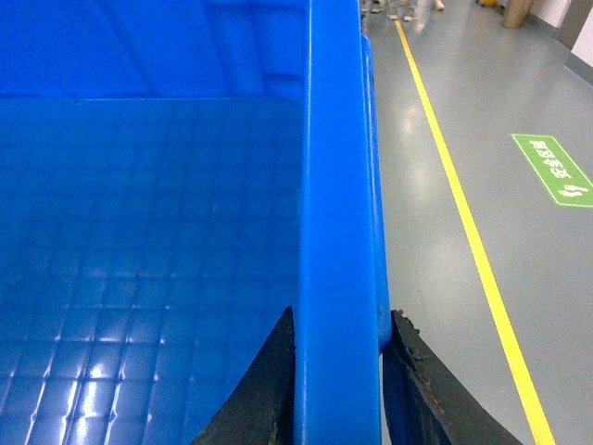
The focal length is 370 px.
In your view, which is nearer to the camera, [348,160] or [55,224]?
[348,160]

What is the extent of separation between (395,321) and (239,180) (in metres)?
0.21

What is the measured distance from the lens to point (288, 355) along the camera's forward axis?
7.1 cm

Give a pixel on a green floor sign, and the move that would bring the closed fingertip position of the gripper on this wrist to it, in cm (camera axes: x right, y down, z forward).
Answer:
[553,169], offset (130.5, -34.6, 186.7)

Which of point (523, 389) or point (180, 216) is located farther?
point (523, 389)

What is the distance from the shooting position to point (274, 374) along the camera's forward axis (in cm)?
6.7

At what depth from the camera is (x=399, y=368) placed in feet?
0.24

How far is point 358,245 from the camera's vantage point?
0.260ft

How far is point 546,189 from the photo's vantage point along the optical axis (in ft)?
6.09

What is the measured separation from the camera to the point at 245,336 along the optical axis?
22.4 centimetres

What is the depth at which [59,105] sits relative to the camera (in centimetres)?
29.6

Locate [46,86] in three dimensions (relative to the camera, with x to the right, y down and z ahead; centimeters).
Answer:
(-19.7, -11.0, 28.2)

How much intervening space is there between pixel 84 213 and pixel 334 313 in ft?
0.83

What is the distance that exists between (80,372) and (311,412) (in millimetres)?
208

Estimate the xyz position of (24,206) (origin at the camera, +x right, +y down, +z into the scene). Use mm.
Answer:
(-204, -17, 269)

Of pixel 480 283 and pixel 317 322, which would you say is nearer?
pixel 317 322

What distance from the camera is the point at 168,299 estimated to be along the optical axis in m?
0.24
